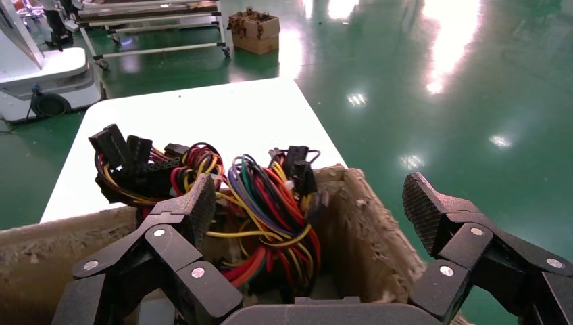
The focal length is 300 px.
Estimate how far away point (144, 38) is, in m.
3.125
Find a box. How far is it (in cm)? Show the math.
Pixel: (253, 26)
Edges: (228, 23), (278, 38)
Span in the image = √((278 − 228)² + (38 − 23)²) = 52 px
Actual span ≈ 52.1 cm
Depth = focal length × actual span / span in the image = 300 × 52.1 / 52 = 300.6 cm
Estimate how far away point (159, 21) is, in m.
3.363
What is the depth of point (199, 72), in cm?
254.4
